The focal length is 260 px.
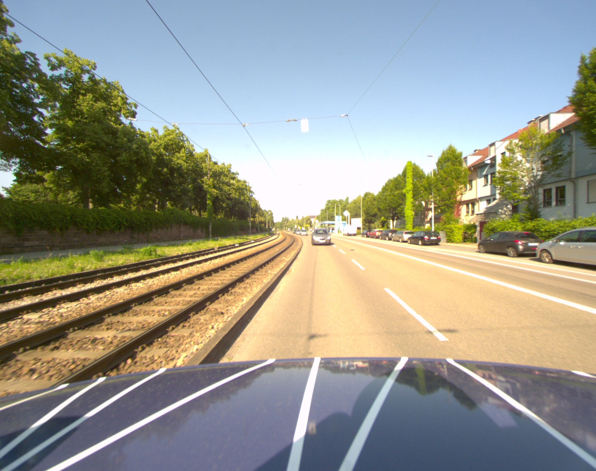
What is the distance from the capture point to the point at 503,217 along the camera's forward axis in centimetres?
2097

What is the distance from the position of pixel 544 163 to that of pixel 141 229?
109 feet

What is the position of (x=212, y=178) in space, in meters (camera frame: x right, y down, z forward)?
(-14.90, -10.17, 46.90)

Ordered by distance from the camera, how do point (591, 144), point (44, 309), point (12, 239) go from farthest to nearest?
point (12, 239) > point (591, 144) > point (44, 309)

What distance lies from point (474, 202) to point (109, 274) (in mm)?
34493

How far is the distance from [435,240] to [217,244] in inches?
804

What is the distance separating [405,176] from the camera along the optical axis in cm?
3920

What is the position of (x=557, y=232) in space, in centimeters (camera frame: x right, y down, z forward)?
(1521, -17, 1384)

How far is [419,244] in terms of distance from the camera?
2526 centimetres

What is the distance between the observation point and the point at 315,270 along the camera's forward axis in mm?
10522

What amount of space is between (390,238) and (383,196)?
13484mm

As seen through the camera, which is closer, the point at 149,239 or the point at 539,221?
the point at 539,221

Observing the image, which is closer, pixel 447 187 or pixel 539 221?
pixel 539 221

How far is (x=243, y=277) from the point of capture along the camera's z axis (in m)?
9.36

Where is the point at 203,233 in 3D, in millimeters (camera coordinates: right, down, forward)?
(-13110, -281, 37636)

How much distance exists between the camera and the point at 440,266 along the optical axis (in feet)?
36.3

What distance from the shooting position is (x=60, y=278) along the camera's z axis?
8.55 metres

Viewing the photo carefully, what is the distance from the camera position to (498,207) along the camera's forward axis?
2233 cm

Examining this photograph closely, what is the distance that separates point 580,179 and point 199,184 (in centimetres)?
4645

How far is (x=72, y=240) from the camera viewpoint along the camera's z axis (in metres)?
17.7

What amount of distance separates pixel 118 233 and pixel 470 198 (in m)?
36.3

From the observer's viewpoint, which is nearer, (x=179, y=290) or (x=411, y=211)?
(x=179, y=290)

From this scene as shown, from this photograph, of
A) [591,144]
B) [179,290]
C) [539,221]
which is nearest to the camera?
[179,290]
